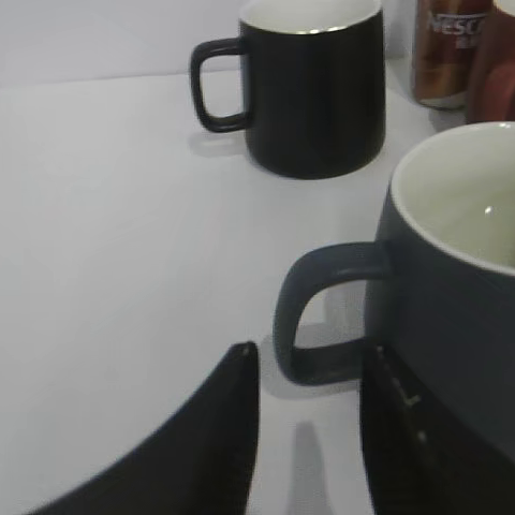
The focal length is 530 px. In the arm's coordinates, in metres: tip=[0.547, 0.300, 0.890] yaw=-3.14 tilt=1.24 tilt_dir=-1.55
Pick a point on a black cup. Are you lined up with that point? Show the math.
Black cup: pixel (500, 267)
Where the gripper would land, going straight down: (313, 512)
Offset right in the image ≈ 0.049 m
Offset up in the image ≈ 0.025 m
Image right, in the arm's axes = (cos(yaw), sin(yaw)) = (cos(-3.14), sin(-3.14)) = (-1.000, -0.002)
Image up, in the arm's axes = (-sin(yaw), cos(yaw)) = (0.002, -1.000)
Move = offset right * image right + offset up * image up = 0.049 * (-1.000, -0.002) + 0.025 * (0.002, -1.000) = (-0.049, -0.025) m
Target = tip + move = (0.547, 0.300) + (-0.049, -0.025) = (0.498, 0.275) m
Distance to move = sqrt((-0.049)^2 + (-0.025)^2) = 0.055 m
Lined up (within 0.02 m)? 0.055 >= 0.02, so no
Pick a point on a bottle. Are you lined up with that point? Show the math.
Bottle: pixel (450, 26)
Where the gripper would land, going straight down: (313, 512)
Offset right in the image ≈ 0.092 m
Offset up in the image ≈ 0.278 m
Image right, in the arm's axes = (cos(yaw), sin(yaw)) = (cos(-3.14), sin(-3.14)) = (-1.000, -0.002)
Image up, in the arm's axes = (-sin(yaw), cos(yaw)) = (0.002, -1.000)
Move = offset right * image right + offset up * image up = 0.092 * (-1.000, -0.002) + 0.278 * (0.002, -1.000) = (-0.091, -0.278) m
Target = tip + move = (0.547, 0.300) + (-0.091, -0.278) = (0.456, 0.022) m
Distance to move = sqrt((-0.091)^2 + (-0.278)^2) = 0.293 m
Lined up (within 0.02 m)? 0.293 >= 0.02, so no
